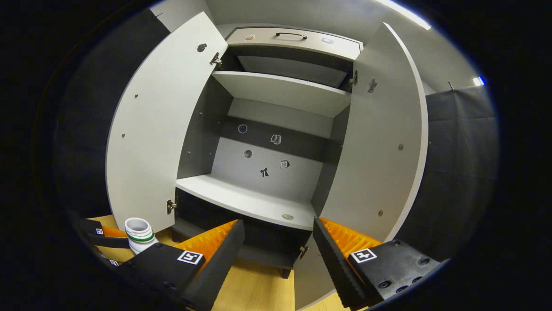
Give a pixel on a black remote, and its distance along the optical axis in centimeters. not in view
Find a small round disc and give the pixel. 287,216
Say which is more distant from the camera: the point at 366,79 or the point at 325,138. the point at 325,138
